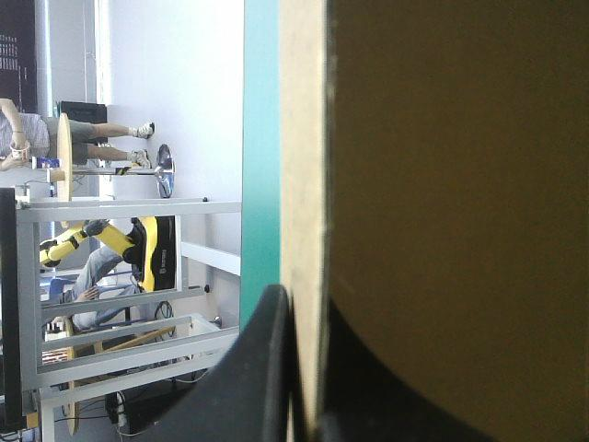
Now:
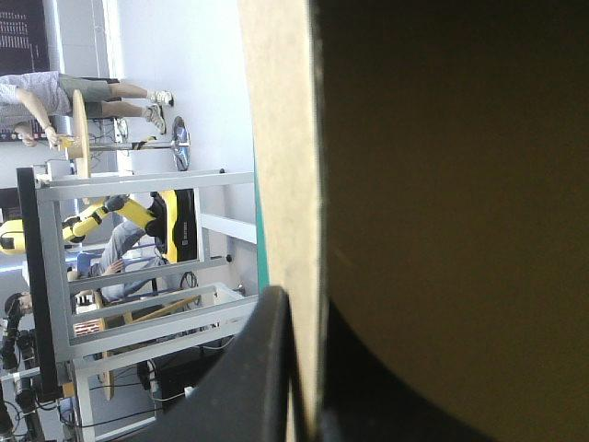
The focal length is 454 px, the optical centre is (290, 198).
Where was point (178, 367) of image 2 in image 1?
[147, 401]
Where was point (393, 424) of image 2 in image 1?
on the gripper
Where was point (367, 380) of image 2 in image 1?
on the gripper
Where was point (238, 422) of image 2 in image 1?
on the gripper
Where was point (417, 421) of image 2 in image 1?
on the gripper
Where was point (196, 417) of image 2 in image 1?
on the gripper
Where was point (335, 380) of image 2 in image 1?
on the gripper
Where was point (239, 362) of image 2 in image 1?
on the gripper
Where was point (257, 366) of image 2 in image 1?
on the gripper
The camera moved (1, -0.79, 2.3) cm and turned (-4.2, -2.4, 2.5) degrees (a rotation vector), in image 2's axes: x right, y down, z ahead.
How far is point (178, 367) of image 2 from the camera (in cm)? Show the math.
In image 1: (147, 401)
Lens distortion: small
Corrected for the turn = (147, 401) rotated by (4.2, 2.4, -2.5) degrees = (179, 366)
Disparity in x = 179 − 178 = 1 px, too small to triangulate
Depth ≈ 306.1 cm
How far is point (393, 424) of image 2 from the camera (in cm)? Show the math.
In image 1: it moves with the camera, so can't triangulate
Depth ≈ 6.0 cm
